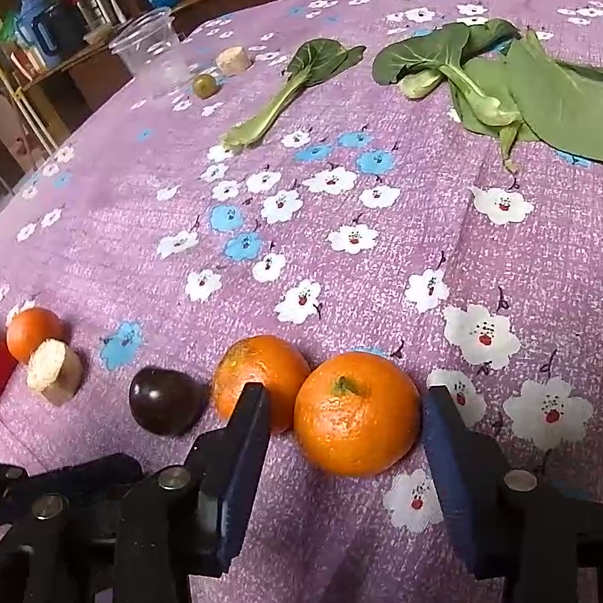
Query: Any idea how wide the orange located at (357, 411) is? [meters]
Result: It's about 0.034 m across.
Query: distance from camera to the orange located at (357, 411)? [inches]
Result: 4.2 in from the camera.
